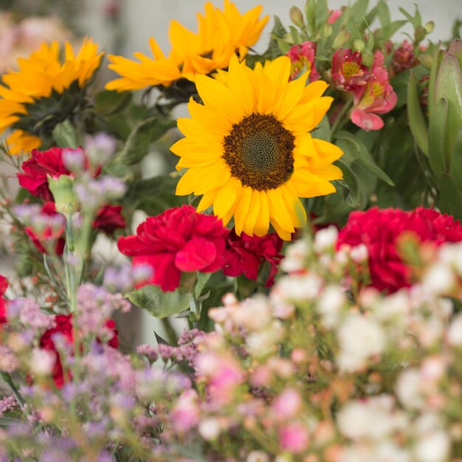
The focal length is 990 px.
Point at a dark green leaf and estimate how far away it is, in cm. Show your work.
Position in the image: (416, 116)
Opposite edges: (411, 72), (426, 155)
Span in pixels = √((426 − 411)² + (155 − 72)²) = 84 px
Physical span ≈ 6.0 cm
Distance from the camera = focal length × physical span ÷ span in pixels = 990 × 6.0 ÷ 84 = 70.7 cm
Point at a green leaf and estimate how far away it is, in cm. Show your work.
Position in the image: (452, 97)
Opposite edges: (449, 54), (449, 164)
Span in pixels = 164 − 54 = 110 px
Physical span ≈ 7.6 cm
Distance from the camera = focal length × physical span ÷ span in pixels = 990 × 7.6 ÷ 110 = 68.4 cm
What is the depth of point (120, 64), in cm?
72.7
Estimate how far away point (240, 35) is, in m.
0.714
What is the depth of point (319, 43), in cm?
69.6
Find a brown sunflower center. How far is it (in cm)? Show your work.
Position in the image: (260, 152)
Opposite edges: (246, 116), (273, 188)
Span in pixels = √((273 − 246)² + (188 − 116)²) = 77 px
Physical span ≈ 5.1 cm
Distance from the camera = focal length × physical span ÷ span in pixels = 990 × 5.1 ÷ 77 = 65.6 cm
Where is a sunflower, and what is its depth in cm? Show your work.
Position in the image: (256, 147)
Opposite edges: (244, 63), (263, 235)
Span in pixels = √((263 − 244)² + (235 − 63)²) = 173 px
Physical span ≈ 11.4 cm
Distance from the camera = focal length × physical span ÷ span in pixels = 990 × 11.4 ÷ 173 = 65.2 cm
